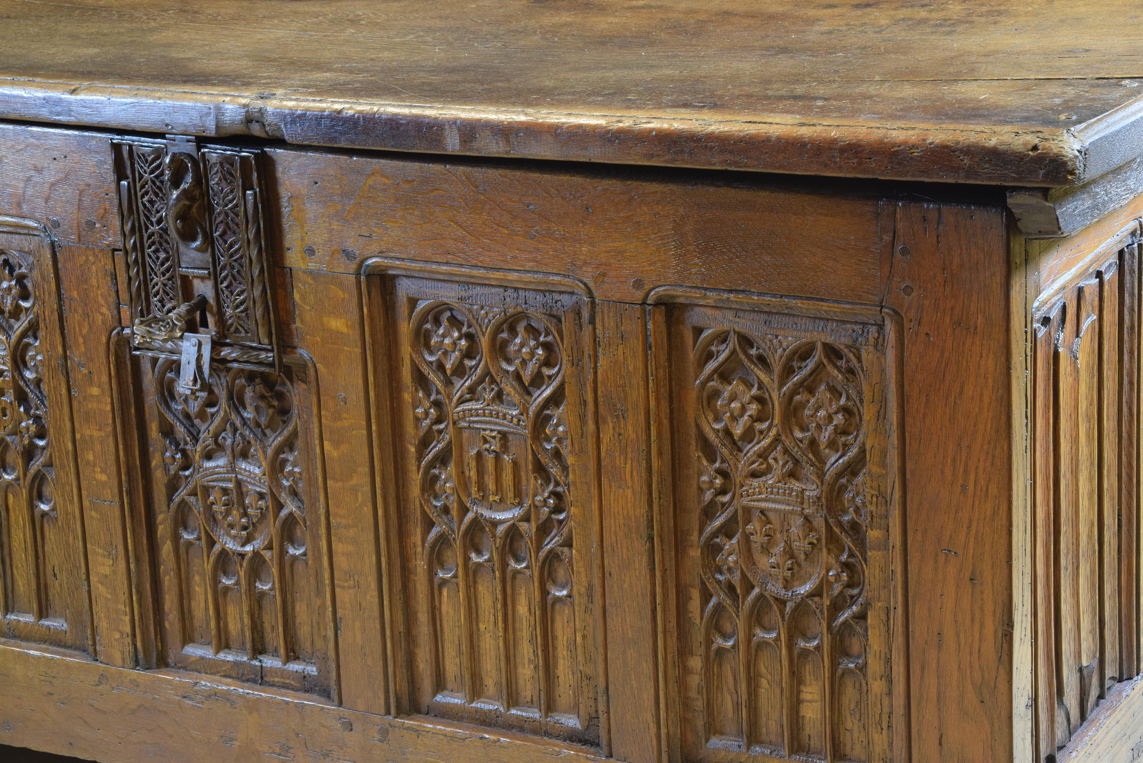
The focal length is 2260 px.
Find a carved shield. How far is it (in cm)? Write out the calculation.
Pixel: (782, 549)
Endpoints: (748, 503), (808, 590)
Size in the image = √((808 - 748)² + (590 - 503)²) = 106 px
Physical size ≈ 8.9 cm
Distance from the camera = focal length · physical size / size in the image = 2260 · 8.9 / 106 = 189.8 cm
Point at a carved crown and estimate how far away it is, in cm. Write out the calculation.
Pixel: (489, 412)
Endpoints: (456, 406), (527, 421)
Size in the image = √((527 - 456)² + (421 - 406)²) = 73 px
Physical size ≈ 6.4 cm
Distance from the camera = focal length · physical size / size in the image = 2260 · 6.4 / 73 = 198.1 cm
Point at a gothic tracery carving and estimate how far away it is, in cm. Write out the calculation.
Pixel: (237, 511)
Endpoints: (218, 367), (257, 660)
Size in the image = √((257 - 218)² + (660 - 367)²) = 296 px
Physical size ≈ 27.8 cm
Distance from the camera = focal length · physical size / size in the image = 2260 · 27.8 / 296 = 212.3 cm
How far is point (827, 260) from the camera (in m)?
1.813
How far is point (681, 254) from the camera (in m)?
1.866
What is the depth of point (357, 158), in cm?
196.7
